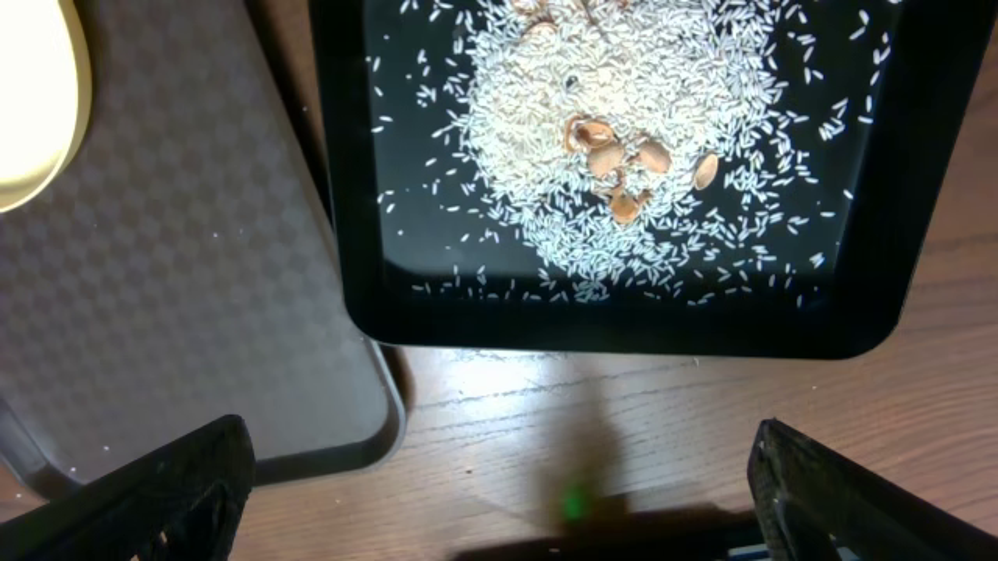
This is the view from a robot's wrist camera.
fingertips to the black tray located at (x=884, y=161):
25.6 centimeters
